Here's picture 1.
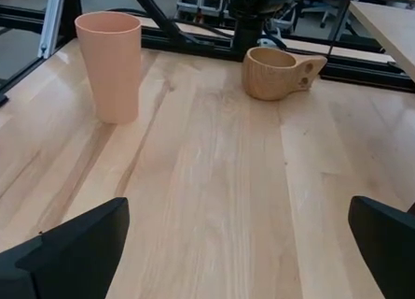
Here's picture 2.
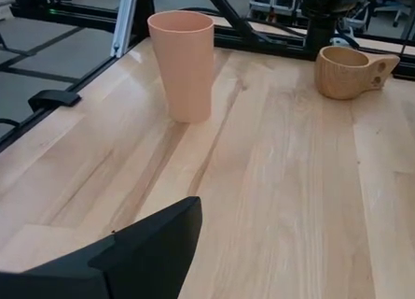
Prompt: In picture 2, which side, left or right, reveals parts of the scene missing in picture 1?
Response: Left

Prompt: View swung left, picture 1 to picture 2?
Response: Yes

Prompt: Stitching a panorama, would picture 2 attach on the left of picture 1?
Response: Yes

